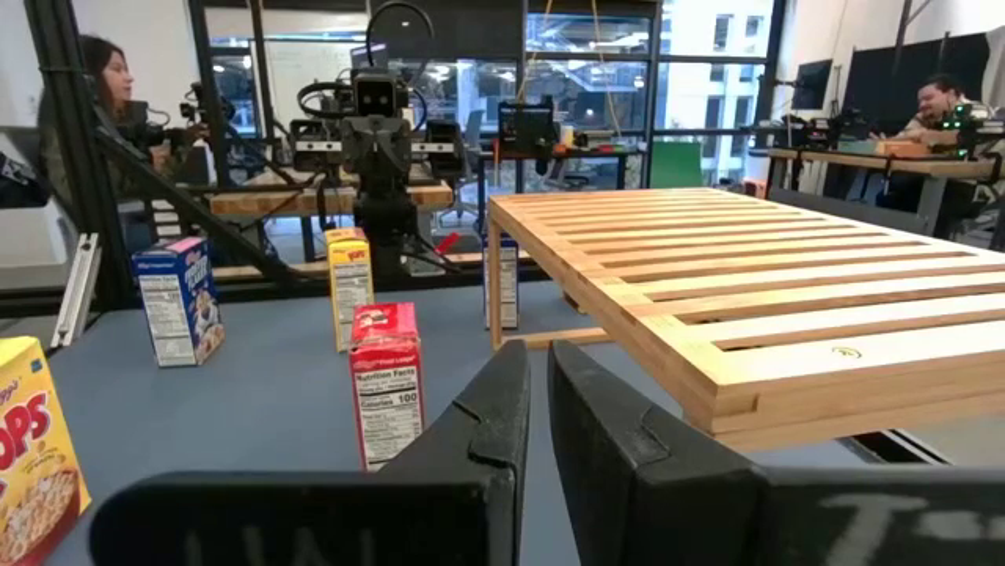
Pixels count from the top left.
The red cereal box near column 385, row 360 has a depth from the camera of 30 cm.
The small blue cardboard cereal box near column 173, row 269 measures 8 cm across.
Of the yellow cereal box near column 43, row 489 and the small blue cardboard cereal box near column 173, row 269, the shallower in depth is the yellow cereal box.
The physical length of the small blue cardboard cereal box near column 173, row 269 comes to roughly 13 cm.
